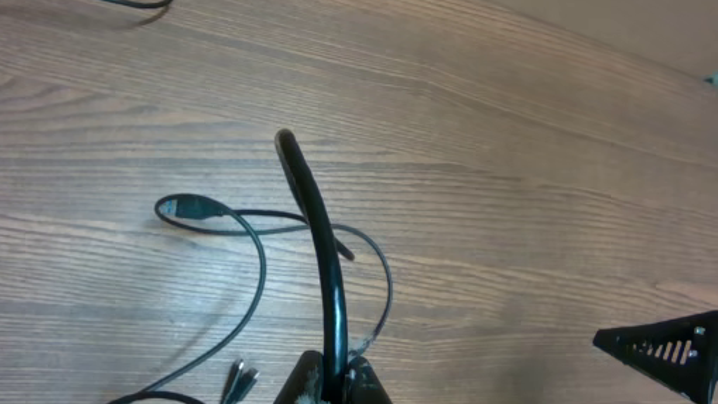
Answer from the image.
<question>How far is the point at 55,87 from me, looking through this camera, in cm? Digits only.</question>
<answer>40.3</answer>
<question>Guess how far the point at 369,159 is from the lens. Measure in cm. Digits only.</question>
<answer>52.3</answer>
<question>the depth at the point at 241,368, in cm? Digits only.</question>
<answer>41.4</answer>
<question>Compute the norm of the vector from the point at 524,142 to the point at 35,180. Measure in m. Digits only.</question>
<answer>0.564</answer>
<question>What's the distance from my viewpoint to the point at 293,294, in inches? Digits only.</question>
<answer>17.7</answer>
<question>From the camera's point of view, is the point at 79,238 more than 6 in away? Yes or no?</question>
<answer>Yes.</answer>
